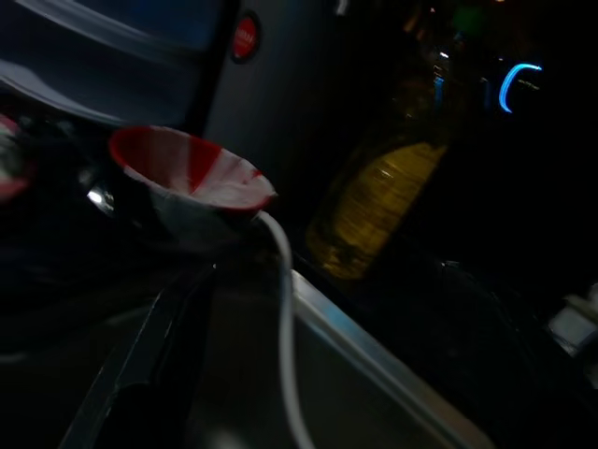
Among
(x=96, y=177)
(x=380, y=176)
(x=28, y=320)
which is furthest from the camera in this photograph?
(x=380, y=176)

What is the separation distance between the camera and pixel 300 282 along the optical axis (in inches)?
14.51

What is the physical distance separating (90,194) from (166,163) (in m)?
0.065

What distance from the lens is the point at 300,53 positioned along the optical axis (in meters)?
0.335

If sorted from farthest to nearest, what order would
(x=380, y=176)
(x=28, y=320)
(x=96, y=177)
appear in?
(x=380, y=176), (x=96, y=177), (x=28, y=320)

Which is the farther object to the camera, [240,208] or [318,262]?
[318,262]

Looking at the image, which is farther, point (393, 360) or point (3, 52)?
point (3, 52)

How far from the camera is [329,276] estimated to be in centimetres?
37.7

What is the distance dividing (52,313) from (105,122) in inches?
9.71

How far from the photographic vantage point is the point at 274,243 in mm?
386

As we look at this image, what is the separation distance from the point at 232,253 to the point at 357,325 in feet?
0.438

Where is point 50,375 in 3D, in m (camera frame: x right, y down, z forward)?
(-0.154, 0.098, 0.230)

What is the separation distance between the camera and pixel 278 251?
376mm

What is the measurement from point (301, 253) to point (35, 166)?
241 mm

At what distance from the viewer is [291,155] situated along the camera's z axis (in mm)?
386

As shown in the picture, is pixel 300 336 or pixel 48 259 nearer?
pixel 48 259

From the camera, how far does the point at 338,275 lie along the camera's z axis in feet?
1.257

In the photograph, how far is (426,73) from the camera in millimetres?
319

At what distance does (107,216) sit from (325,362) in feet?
0.733

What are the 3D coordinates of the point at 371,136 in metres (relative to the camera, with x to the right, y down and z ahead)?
(0.070, -0.078, 0.369)

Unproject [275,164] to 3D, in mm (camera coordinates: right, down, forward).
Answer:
(-25, -53, 384)

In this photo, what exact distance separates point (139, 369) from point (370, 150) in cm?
33.5

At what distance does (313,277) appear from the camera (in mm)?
376
